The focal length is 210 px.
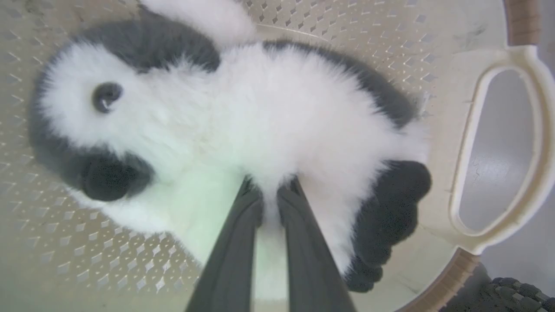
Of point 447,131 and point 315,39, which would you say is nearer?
point 447,131

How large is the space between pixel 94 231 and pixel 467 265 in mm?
265

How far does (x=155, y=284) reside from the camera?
15.1 cm

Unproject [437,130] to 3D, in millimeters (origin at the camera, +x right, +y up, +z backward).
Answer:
(109, 14, -140)

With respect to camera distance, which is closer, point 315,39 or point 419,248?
point 419,248

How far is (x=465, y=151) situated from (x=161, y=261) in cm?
22.9

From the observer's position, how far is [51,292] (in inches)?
4.92

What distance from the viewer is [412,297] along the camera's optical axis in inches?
5.17

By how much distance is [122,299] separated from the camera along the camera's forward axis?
0.450ft

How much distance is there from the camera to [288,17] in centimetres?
18.8

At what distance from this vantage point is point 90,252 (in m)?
0.156

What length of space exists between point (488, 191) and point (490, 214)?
4.6cm

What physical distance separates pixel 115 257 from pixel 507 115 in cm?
50.1

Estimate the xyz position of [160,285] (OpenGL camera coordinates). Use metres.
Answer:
(-0.082, -0.098, -0.151)

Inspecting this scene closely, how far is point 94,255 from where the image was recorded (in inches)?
6.12

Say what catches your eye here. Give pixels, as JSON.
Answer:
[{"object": "plush toy", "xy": [259, 121]}]

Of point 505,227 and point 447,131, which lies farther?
point 447,131

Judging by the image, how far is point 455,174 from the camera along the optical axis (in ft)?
0.421
